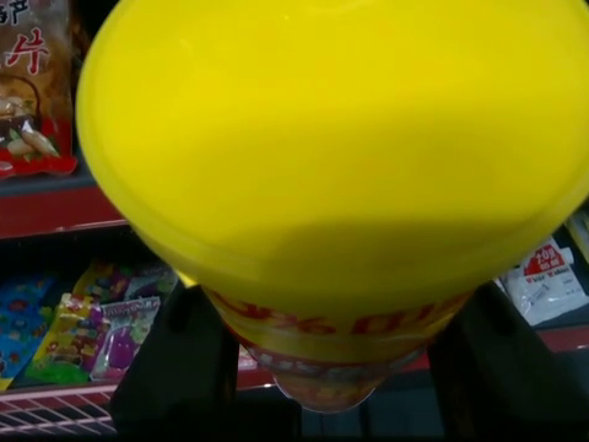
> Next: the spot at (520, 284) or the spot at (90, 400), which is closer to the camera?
The spot at (90, 400).
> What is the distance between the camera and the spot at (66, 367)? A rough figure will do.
~27 in.
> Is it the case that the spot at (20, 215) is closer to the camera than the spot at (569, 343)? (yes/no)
Yes.
